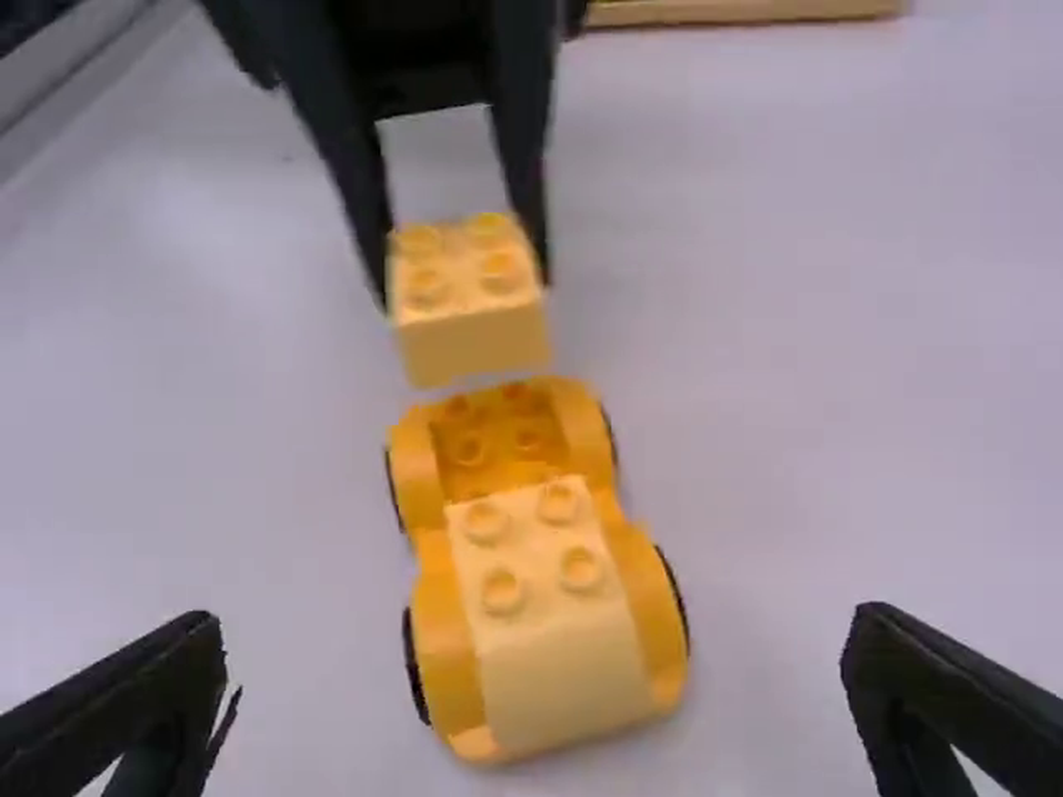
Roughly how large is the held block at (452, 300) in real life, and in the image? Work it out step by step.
Actual span ≈ 3.2 cm
Opposite edges: (391, 311), (542, 286)
Apparent span = √((542 − 391)² + (311 − 286)²) = 153 px
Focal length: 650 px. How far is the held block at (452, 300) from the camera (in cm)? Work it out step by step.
Distance = focal length × actual span / apparent span = 650 × 3.2 / 153 = 13.6 cm
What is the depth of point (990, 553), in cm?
17.2
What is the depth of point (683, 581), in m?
0.17
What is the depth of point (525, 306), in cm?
13.7
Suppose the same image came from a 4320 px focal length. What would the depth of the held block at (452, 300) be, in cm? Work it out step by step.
Distance = focal length × actual span / apparent span = 4320 × 3.2 / 153 = 90.4 cm
